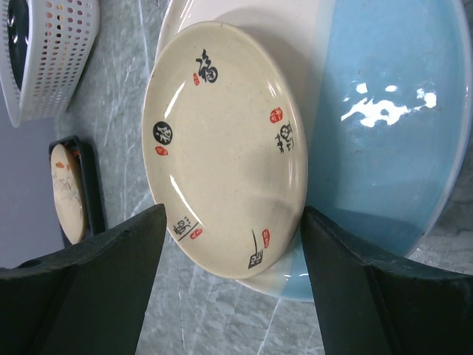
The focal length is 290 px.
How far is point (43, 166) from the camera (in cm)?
68.6
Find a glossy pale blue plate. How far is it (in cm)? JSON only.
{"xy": [388, 125], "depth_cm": 11.4}
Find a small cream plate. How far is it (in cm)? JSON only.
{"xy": [225, 151], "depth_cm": 18.5}
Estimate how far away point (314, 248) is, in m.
0.120
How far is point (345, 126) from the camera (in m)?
0.127
